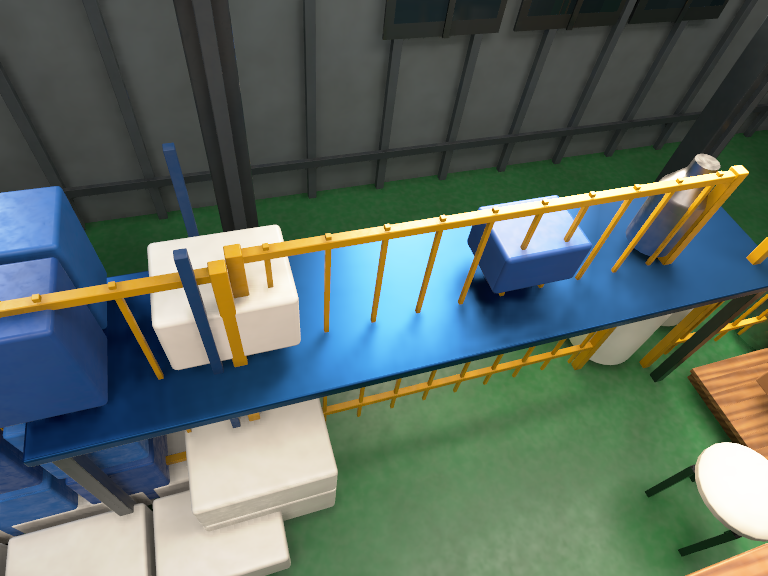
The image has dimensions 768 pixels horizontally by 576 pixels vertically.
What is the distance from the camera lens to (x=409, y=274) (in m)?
2.231

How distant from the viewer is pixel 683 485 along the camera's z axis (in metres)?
2.885

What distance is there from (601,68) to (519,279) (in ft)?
8.238

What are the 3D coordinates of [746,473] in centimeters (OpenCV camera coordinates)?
(168.5, 86.2, 242.2)

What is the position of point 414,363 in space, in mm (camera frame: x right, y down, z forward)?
(116, 286, 1977)

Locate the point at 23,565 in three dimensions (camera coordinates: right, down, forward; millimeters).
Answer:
(-1501, 1156, 2170)

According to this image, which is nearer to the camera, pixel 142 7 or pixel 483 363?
pixel 142 7

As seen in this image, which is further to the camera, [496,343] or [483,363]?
[483,363]

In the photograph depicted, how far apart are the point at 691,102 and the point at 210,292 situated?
14.824ft

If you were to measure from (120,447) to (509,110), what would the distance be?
3347 mm

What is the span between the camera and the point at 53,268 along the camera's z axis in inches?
57.67

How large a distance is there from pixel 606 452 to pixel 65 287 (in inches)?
109.47

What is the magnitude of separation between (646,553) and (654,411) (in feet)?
2.730

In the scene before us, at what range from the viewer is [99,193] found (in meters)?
3.295

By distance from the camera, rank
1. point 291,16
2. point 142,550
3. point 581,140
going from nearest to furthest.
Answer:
1. point 142,550
2. point 291,16
3. point 581,140

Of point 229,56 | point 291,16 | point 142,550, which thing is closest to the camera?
point 229,56

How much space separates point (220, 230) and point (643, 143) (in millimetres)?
3748

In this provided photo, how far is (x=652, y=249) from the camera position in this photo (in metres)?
2.337

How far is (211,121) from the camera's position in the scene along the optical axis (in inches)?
83.72

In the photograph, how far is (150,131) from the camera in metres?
3.166

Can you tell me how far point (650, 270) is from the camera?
2.386m

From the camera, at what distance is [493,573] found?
2.528m

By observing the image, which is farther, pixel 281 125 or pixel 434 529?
pixel 281 125
